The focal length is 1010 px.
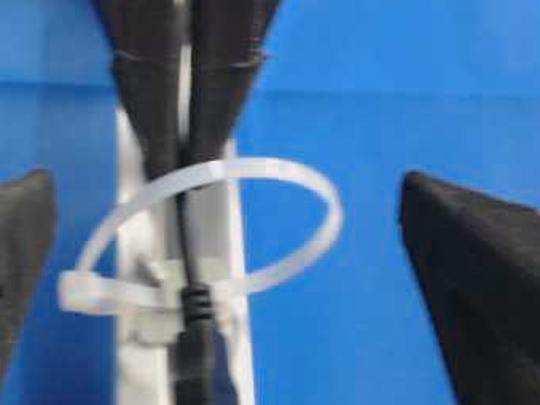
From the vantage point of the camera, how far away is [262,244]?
27.1cm

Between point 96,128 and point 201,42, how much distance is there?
0.095m

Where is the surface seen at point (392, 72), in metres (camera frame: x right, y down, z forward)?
(0.037, -0.040, 0.311)

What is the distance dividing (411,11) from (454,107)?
0.040m

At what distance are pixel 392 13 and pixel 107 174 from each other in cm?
11.0

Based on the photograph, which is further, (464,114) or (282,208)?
(464,114)

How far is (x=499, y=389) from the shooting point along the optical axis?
0.127 metres

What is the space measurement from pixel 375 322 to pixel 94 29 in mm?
123

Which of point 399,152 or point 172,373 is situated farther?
point 399,152

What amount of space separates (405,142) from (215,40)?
11.3 cm

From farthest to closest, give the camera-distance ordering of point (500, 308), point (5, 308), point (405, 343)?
1. point (405, 343)
2. point (5, 308)
3. point (500, 308)

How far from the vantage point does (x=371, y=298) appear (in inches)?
10.48

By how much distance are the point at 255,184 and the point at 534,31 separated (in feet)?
0.369

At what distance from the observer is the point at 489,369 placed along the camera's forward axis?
0.129 m

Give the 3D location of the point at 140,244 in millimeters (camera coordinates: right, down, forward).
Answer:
(-29, 10, 230)

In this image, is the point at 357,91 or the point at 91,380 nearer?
the point at 91,380

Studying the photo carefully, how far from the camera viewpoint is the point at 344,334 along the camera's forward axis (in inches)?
10.22

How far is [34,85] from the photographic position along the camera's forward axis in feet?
0.953

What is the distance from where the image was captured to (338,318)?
0.859 ft

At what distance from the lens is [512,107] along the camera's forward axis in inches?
12.18

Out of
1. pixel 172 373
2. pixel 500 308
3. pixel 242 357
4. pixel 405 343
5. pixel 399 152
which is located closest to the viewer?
pixel 500 308

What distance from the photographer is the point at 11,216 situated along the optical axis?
132mm

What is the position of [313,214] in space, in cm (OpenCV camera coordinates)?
(1.2, 0.3, 27.8)
